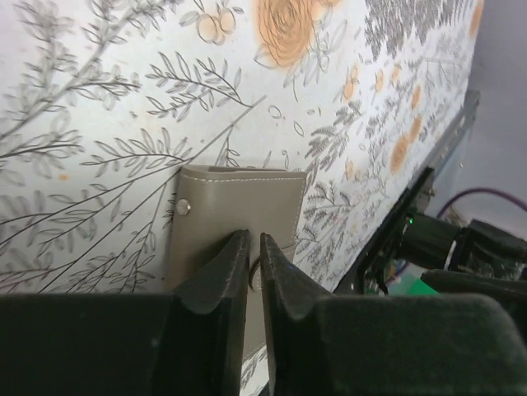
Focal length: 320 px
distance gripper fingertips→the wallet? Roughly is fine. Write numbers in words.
Three centimetres.

